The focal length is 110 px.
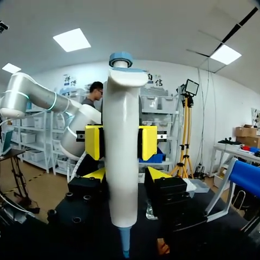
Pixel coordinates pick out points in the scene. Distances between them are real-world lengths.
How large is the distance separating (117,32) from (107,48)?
1.739 feet

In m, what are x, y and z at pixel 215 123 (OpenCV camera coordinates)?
(2.099, -0.149, 2.238)

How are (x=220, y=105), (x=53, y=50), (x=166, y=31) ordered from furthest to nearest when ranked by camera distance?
(x=220, y=105), (x=53, y=50), (x=166, y=31)

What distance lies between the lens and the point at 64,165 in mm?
1928

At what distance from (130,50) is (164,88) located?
1092 millimetres

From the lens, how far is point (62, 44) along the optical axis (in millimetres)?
1443

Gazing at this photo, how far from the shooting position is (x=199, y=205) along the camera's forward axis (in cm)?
38.2

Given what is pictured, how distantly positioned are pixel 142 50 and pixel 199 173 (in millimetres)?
2945

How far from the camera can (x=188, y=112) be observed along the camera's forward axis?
6.125 feet

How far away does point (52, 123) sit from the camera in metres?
1.868

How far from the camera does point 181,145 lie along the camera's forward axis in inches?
63.99

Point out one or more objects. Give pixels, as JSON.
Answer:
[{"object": "pipette", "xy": [121, 140]}]

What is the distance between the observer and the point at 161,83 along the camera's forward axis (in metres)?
2.253

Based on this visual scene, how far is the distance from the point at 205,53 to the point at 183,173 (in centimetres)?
239.6

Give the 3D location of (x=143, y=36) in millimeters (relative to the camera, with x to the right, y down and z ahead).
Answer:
(236, -1600, 1470)

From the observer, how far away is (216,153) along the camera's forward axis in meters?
2.211

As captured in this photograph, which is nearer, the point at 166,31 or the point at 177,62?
the point at 166,31

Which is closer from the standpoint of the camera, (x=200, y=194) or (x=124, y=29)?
(x=200, y=194)
